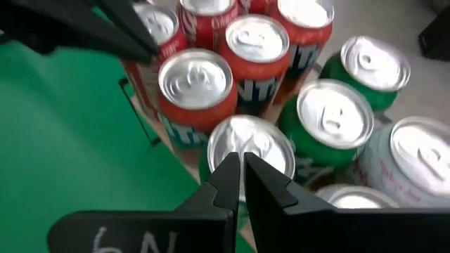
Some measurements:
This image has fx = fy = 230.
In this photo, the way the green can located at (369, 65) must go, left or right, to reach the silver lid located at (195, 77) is left.
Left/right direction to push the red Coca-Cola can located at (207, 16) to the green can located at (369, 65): right.
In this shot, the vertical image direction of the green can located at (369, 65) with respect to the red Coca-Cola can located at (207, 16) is down.
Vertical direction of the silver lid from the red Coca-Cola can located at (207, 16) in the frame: down
